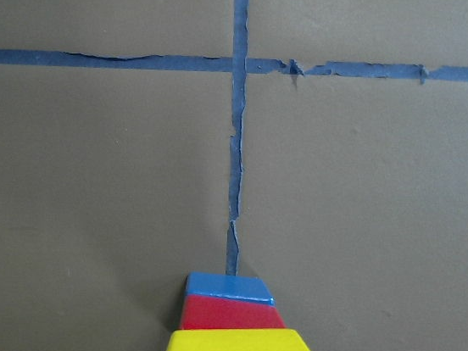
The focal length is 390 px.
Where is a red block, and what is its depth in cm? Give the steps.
Pixel: (251, 312)
Edges: (183, 312), (277, 312)
Size in the image = 277 - 183 = 94 px
Real size: about 5.0 cm
Depth = focal length * real size / size in the image = 390 * 5.0 / 94 = 20.7 cm
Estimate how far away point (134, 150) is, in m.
0.264
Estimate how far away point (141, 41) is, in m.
0.263
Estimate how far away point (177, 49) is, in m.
0.264
